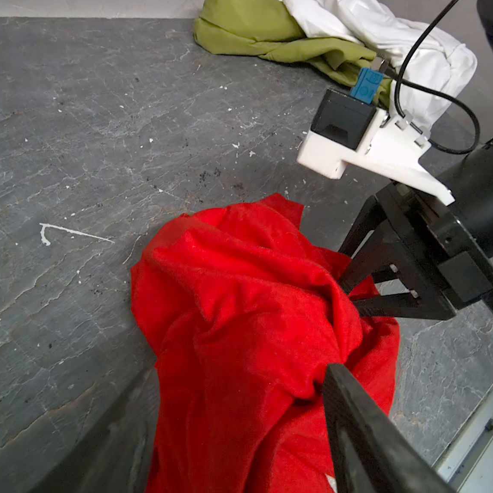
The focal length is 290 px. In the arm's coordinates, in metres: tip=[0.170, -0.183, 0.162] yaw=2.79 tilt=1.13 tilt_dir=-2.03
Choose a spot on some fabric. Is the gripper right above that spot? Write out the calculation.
Fabric: at (245, 311)
Where the gripper would land: (208, 419)
Gap right in the image ≈ 0.018 m
Gap up in the image ≈ 0.050 m
Image right, in the arm's axes = (cos(yaw), sin(yaw)) = (cos(2.79), sin(2.79)) = (-0.939, 0.344)
Image up, in the arm's axes = (-sin(yaw), cos(yaw)) = (-0.344, -0.939)
Move = gap right · image right + gap up · image up = 0.018 · (-0.939, 0.344) + 0.050 · (-0.344, -0.939) = (-0.034, -0.041) m
New position = tip + move = (0.170, -0.183) + (-0.034, -0.041) = (0.136, -0.224) m
Distance to move = √((-0.034)² + (-0.041)²) = 0.053 m
Lined up (within 0.02 m)? 0.053 ≥ 0.02, so no
